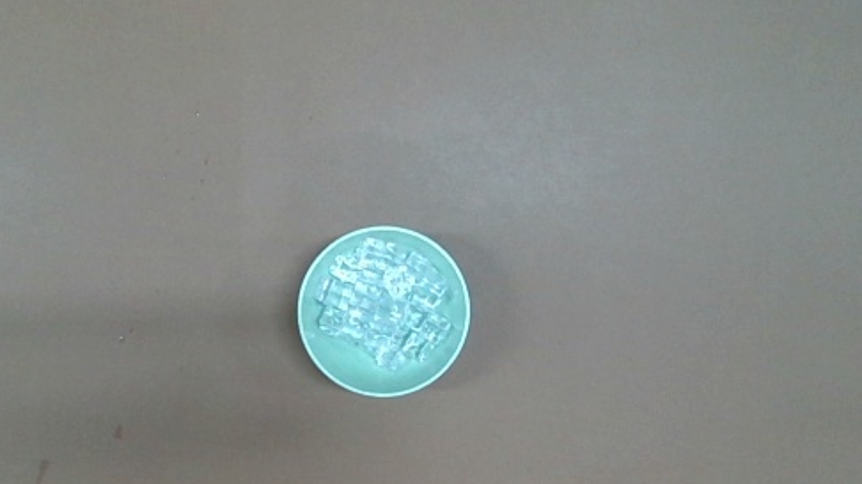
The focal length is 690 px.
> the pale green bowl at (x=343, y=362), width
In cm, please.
13.5 cm
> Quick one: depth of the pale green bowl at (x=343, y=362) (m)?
0.565 m
